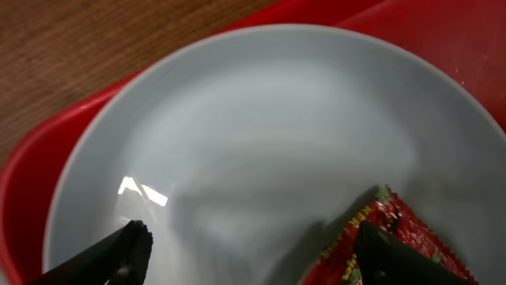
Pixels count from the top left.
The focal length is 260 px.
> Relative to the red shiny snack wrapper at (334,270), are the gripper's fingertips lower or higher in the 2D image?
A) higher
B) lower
A
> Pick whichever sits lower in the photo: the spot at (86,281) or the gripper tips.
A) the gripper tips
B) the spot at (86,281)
B
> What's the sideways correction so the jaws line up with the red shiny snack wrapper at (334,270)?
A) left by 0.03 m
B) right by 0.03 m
B
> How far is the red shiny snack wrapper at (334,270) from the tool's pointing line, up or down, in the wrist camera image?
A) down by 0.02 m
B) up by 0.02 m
A
